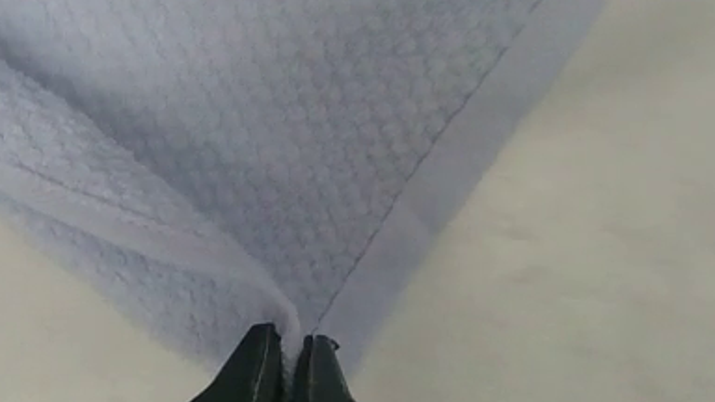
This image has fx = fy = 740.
- The cloth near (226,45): nearer than 4 inches to the end effector's fingertips? Write 1 for yes and 0 for no.
- 1
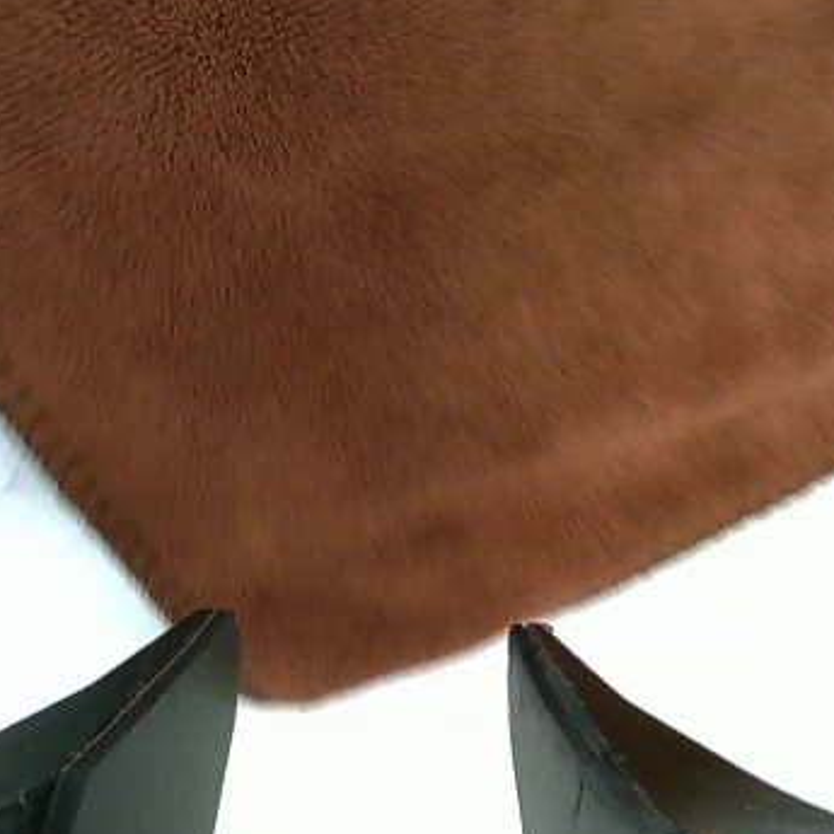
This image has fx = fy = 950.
- The brown towel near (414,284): nearer than 1 inch to the end effector's fingertips? Write 1 for yes and 0 for no.
- 0
